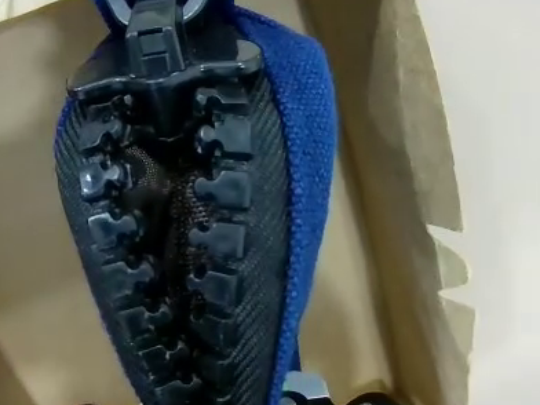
In the depth comparison of point (509, 283) and point (241, 323), the closer one is point (241, 323).
In the depth comparison of point (179, 349) and point (533, 227), the closer one is point (179, 349).
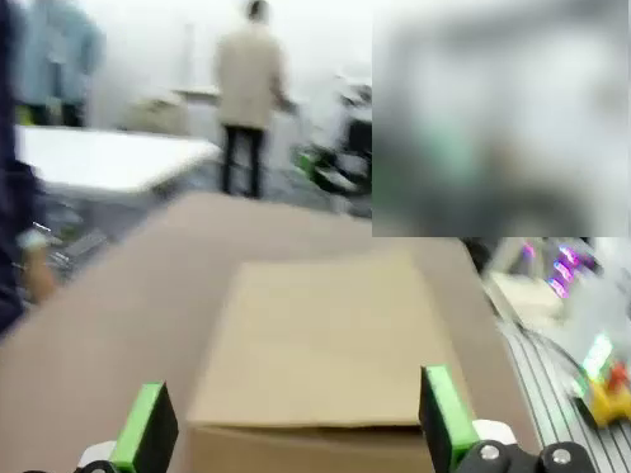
In the depth comparison of point (0, 109) and point (602, 414), the closer one is point (0, 109).
In the depth comparison of point (94, 105) and point (75, 242), the closer one is point (75, 242).
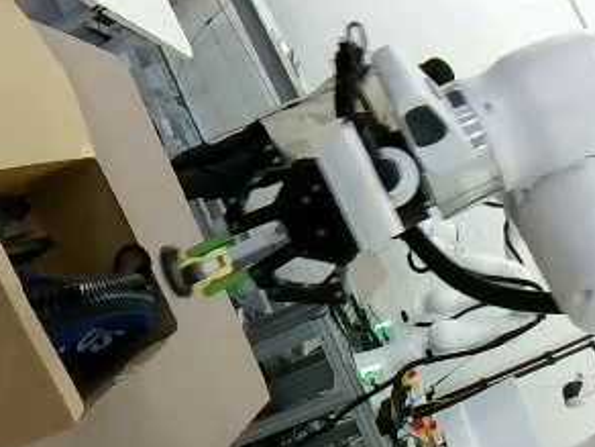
In the depth comparison of point (573, 262) and point (84, 243), the closer one is point (573, 262).
In the depth comparison of point (461, 31) and point (367, 178), the closer one is point (367, 178).
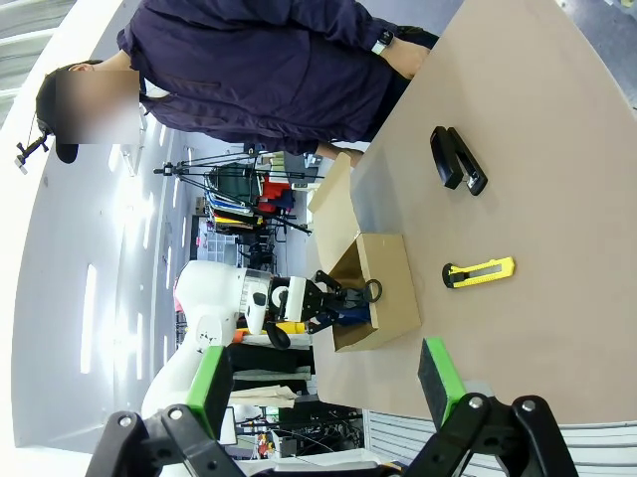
In the depth comparison of point (588, 406) and point (121, 353), the closer one is point (588, 406).
In the depth comparison of point (250, 78) and point (81, 405), the closer one is point (250, 78).
